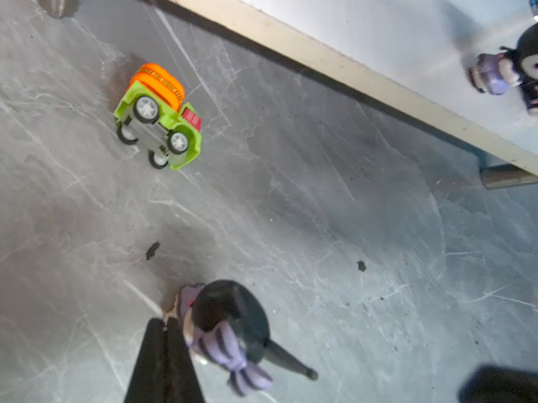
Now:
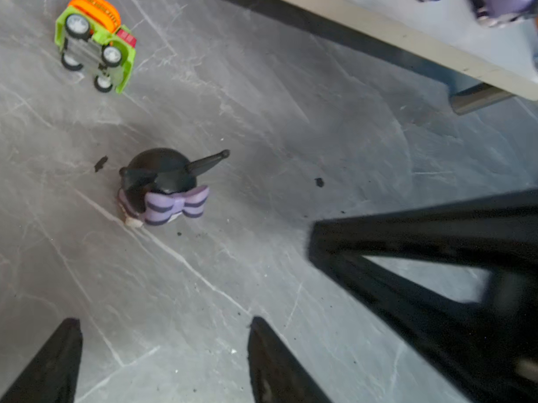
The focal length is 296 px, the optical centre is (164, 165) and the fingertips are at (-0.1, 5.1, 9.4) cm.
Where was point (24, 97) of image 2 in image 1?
[78, 175]
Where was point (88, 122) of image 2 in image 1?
[141, 202]
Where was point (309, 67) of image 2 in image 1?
[355, 138]
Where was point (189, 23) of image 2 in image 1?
[243, 89]
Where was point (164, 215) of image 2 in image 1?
[226, 360]
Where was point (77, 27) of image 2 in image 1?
[145, 111]
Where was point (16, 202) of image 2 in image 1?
[65, 297]
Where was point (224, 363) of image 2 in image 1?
out of view
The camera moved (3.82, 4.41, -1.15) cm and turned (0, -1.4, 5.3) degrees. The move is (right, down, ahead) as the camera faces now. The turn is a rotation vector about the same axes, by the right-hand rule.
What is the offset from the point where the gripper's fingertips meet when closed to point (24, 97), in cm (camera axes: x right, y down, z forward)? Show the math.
Match in image 1: (78, 175)
Lens distortion: small
Without the rotation = (78, 175) rotated by (0, 1.4, -5.3) degrees = (87, 182)
Disparity in y = 182 − 97 = 85 px
Pixels from centre = 182 − 165 = 17 px
Depth = (focal length × move down − pixels from centre × move ahead) ÷ disparity = (296 × 4.41 − 17 × (-1.15)) ÷ 85 = (1305.36 − (-19.55)) ÷ 85 = 1324.91 ÷ 85 = 15.6 cm
Right of the camera ≈ -7.3 cm
Down from the camera ≈ -3.4 cm
Offset = (right, down, depth) − fingertips = (-7.3, -3.4, 15.6) − (-0.1, 5.1, 9.4) = (-7.2, -8.5, 6.2) cm
Between the fingers? no
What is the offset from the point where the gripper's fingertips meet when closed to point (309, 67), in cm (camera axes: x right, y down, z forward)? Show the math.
Match in image 1: (355, 138)
Lens distortion: small
Without the rotation = (355, 138) rotated by (0, 1.4, -5.3) degrees = (362, 119)
Disparity in x = 362 − 309 = 53 px
Pixels from centre = 362 − 164 = 198 px
Depth = (focal length × move right − pixels from centre × move ahead) ÷ disparity = (296 × 3.82 − 198 × (-1.15)) ÷ 53 = (1130.72 − (-227.7)) ÷ 53 = 1358.42 ÷ 53 = 25.6 cm
Right of the camera ≈ 12.7 cm
Down from the camera ≈ -8.0 cm
Offset = (right, down, depth) − fingertips = (12.7, -8.0, 25.6) − (-0.1, 5.1, 9.4) = (12.8, -13.1, 16.2) cm
Between the fingers? no
